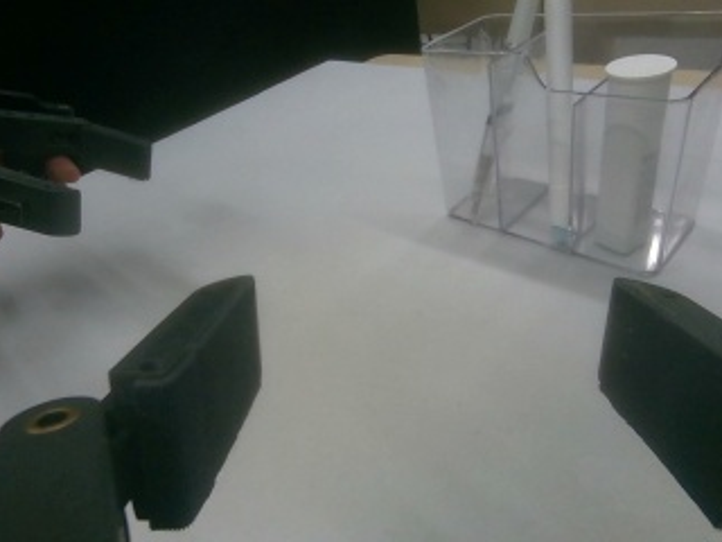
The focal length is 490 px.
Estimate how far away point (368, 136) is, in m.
0.437
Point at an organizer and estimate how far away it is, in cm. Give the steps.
Location: (590, 190)
Edge pixels: (438, 146), (711, 141)
Size in the image = sqrt((711 - 438)^2 + (146 - 141)^2) = 273 px
True size: about 13.0 cm
Depth = focal length * true size / size in the image = 490 * 13.0 / 273 = 23.3 cm
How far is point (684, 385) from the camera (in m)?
0.077
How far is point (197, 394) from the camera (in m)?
0.069
